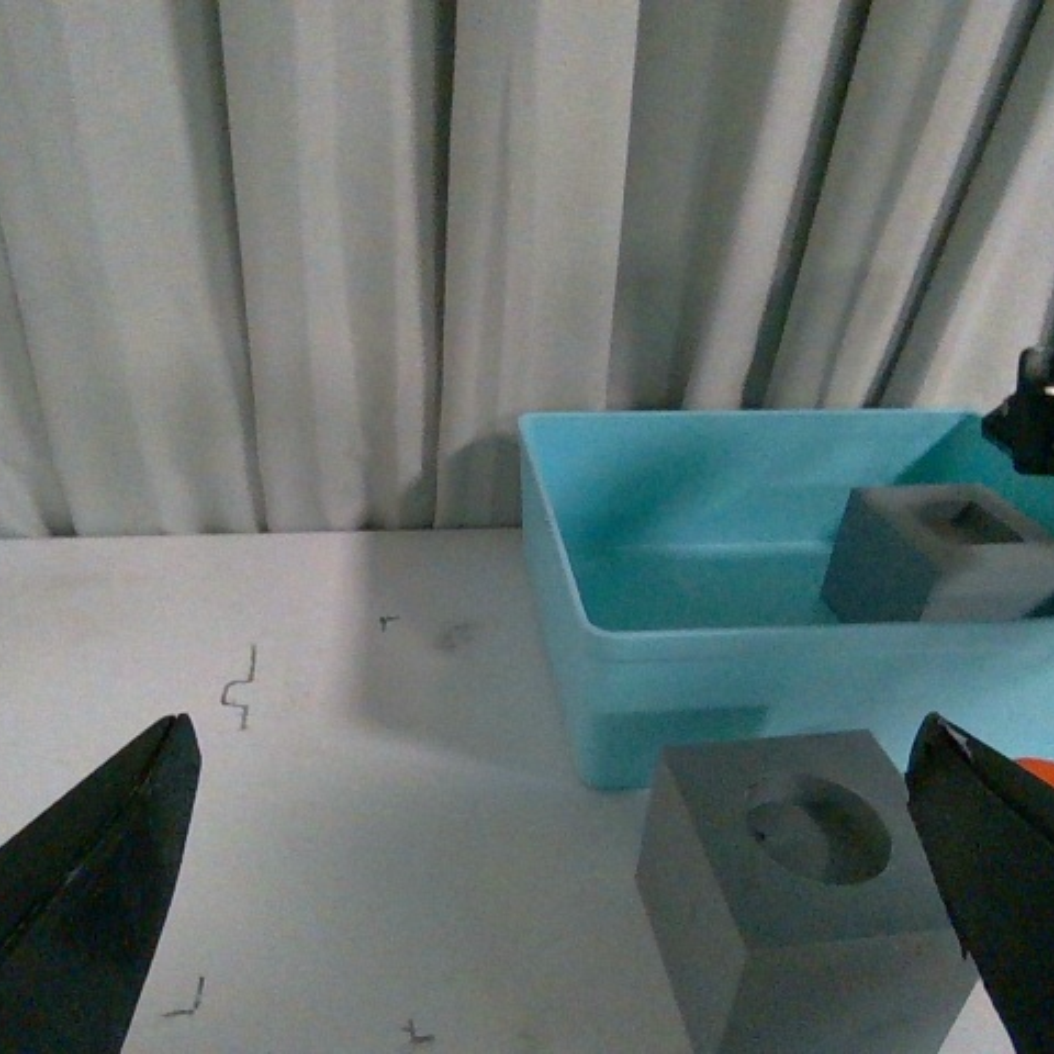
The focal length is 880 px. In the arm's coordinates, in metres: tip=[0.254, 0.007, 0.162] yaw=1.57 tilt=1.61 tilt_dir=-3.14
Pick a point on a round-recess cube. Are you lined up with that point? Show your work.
Round-recess cube: pixel (809, 903)
Where the gripper would land, going straight down: below the image
Offset right in the image: about 0.110 m
Offset up in the image: about 0.113 m
Image right, in the arm's axes = (cos(yaw), sin(yaw)) = (cos(1.57), sin(1.57)) = (0.001, 1.000)
Image up, in the arm's axes = (-sin(yaw), cos(yaw)) = (-1.000, 0.001)
Move = offset right * image right + offset up * image up = 0.110 * (0.001, 1.000) + 0.113 * (-1.000, 0.001) = (-0.113, 0.110) m
Goal = tip + move = (0.254, 0.007) + (-0.113, 0.110) = (0.141, 0.117) m
Distance to move = sqrt((-0.113)^2 + 0.110^2) = 0.158 m
Lined up (within 0.02 m)? 0.158 >= 0.02, so no
